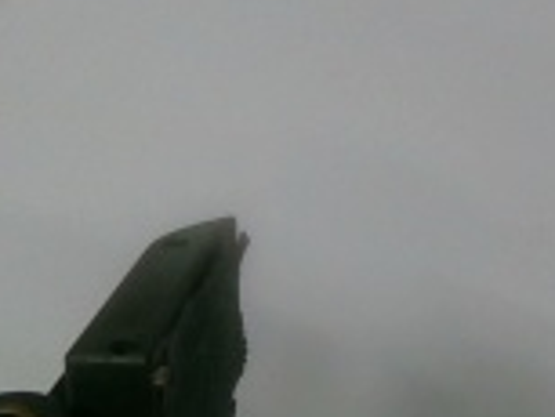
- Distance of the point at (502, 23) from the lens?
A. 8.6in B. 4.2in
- A
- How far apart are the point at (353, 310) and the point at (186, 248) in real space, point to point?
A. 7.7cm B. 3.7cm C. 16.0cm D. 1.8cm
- A
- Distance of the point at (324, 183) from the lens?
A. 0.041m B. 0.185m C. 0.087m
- B
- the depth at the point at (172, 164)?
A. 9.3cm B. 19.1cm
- B
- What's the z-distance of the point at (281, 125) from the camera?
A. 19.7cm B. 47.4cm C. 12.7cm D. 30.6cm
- A
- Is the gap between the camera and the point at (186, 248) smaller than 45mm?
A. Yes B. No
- B
